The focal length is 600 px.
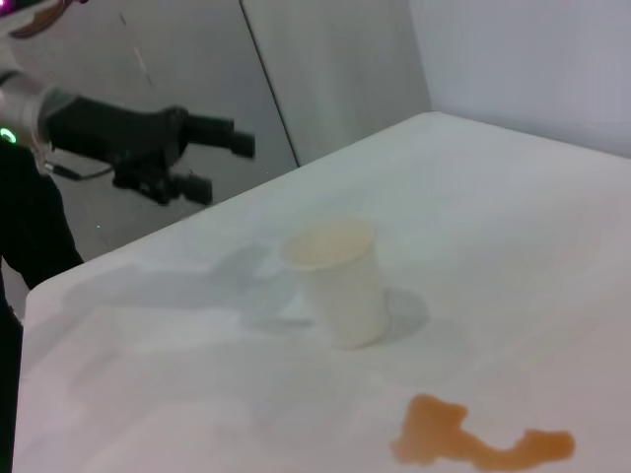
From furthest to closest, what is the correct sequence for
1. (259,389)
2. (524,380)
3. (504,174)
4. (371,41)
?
(371,41)
(504,174)
(259,389)
(524,380)

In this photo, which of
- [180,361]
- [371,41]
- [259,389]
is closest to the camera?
[259,389]

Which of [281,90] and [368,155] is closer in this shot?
[368,155]

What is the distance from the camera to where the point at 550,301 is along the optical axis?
442 mm

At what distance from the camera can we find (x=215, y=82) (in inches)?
63.48

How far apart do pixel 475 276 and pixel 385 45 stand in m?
0.62

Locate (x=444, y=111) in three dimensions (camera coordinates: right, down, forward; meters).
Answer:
(0.180, -0.186, 0.882)

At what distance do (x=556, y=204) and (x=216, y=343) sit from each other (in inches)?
13.16

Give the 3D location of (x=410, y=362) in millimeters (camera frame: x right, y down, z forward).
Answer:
(63, 89, 427)

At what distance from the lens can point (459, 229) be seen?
0.57 meters

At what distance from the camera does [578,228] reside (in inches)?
20.21

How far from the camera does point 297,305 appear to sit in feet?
1.74

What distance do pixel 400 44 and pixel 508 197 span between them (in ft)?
1.50

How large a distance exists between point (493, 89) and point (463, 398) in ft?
1.59

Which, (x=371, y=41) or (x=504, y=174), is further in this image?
(x=371, y=41)

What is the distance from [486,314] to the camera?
44.8 cm

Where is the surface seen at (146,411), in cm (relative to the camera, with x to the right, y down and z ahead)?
(-13.5, 13.3, 46.2)

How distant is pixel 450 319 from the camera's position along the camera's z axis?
455 mm

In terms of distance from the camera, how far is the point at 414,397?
39.5cm

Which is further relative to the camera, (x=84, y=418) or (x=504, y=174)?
(x=504, y=174)

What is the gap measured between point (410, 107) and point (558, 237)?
1.846 feet

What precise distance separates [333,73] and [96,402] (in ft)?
3.03

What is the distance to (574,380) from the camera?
37.1cm
